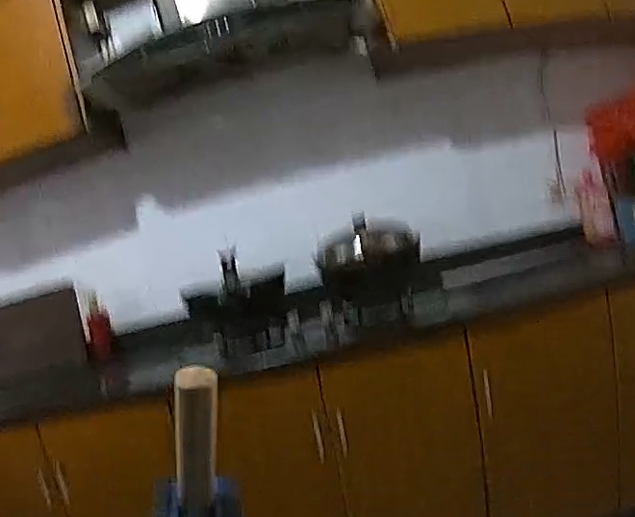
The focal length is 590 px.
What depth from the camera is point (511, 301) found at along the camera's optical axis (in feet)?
4.739

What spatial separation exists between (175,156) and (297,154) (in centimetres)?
41.7

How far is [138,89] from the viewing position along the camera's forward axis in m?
1.759

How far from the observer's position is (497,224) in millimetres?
2010

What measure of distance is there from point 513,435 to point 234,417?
2.412ft

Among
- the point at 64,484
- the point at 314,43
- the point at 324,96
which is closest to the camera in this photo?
the point at 64,484

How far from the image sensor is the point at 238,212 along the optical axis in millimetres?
1992

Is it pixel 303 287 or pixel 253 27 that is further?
pixel 303 287

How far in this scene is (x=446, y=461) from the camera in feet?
4.748

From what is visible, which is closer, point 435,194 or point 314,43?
point 314,43

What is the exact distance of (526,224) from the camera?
2010mm

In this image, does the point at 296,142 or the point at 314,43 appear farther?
the point at 296,142

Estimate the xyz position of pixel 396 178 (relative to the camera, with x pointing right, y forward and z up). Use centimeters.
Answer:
(27.4, 200.0, 27.3)

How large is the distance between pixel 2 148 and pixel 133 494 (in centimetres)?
109.8

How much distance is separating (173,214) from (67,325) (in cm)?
54.7

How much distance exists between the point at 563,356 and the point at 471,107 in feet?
3.125

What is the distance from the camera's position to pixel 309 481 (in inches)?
56.70

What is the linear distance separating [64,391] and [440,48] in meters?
1.541

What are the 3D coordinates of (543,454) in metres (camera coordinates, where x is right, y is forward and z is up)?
(0.628, 1.455, -0.495)

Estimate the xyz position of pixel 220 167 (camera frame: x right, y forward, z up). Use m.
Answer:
(-0.321, 1.990, 0.315)

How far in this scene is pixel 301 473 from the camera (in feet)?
4.722

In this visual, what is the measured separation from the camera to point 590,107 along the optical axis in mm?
2009

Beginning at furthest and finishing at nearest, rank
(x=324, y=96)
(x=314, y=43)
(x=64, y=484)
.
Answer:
(x=324, y=96) > (x=314, y=43) > (x=64, y=484)
